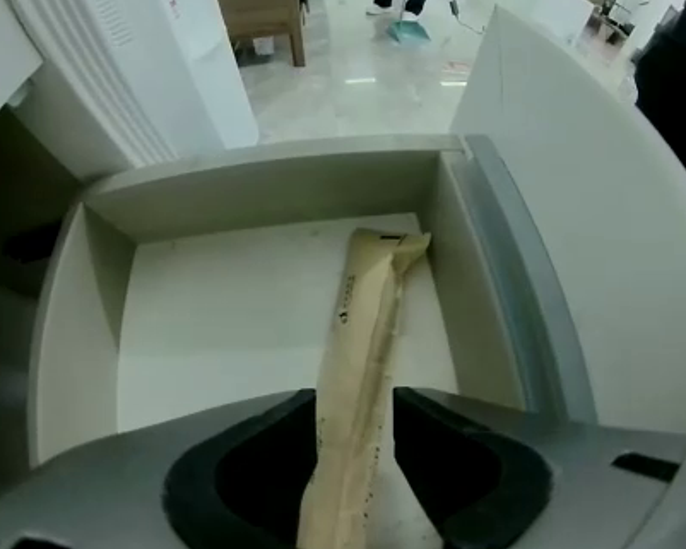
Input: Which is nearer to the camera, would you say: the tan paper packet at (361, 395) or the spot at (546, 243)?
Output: The spot at (546, 243).
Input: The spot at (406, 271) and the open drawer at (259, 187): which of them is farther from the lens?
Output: The spot at (406, 271).
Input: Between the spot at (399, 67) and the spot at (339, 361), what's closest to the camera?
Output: The spot at (339, 361).
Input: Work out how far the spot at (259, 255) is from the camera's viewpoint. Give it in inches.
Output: Around 6.3 inches.
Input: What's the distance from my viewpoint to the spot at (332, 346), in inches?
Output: Around 5.6 inches.
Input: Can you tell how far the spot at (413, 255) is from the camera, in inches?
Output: Around 6.1 inches.
